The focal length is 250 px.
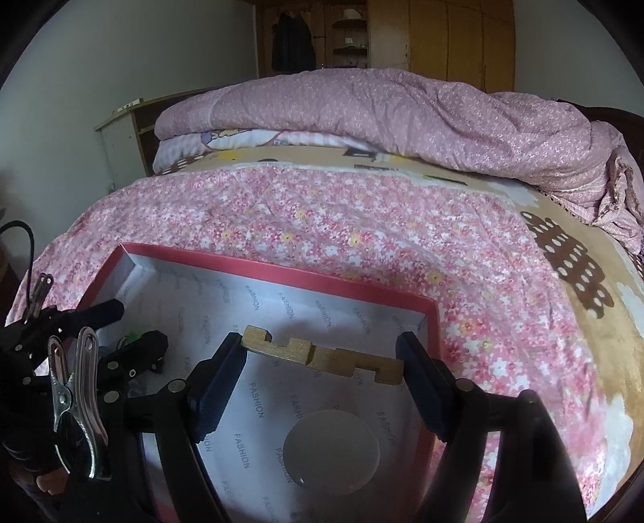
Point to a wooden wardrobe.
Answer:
(442,36)

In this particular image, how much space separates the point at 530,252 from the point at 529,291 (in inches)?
3.06

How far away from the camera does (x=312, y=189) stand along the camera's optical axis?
1.128ft

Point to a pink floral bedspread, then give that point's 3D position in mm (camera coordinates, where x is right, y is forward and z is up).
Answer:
(362,225), at (42, 260, 49)

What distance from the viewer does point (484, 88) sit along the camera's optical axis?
1.639m

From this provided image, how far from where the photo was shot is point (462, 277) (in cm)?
20.9

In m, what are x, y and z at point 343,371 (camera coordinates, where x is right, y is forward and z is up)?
(0.009, 0.098, -0.042)

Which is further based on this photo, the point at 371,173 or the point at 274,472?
the point at 371,173

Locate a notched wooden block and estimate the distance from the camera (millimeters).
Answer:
[322,354], 103 millimeters

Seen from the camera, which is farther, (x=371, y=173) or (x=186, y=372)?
(x=371, y=173)

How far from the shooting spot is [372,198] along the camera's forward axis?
33.0cm

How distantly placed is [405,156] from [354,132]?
13.2cm

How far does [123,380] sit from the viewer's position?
0.094m

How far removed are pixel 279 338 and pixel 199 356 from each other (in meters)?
0.060

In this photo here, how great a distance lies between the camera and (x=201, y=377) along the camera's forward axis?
0.073 m

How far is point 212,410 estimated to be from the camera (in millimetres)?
68

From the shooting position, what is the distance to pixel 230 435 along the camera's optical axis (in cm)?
11.9

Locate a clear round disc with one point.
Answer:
(330, 452)

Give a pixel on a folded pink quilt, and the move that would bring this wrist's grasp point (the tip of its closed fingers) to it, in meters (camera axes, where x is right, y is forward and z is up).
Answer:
(402,108), offset (0.189, 0.346, 0.423)

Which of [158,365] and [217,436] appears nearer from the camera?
[217,436]

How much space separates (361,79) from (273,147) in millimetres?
313

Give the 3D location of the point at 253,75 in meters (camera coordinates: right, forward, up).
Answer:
(-0.893, 2.371, 2.523)
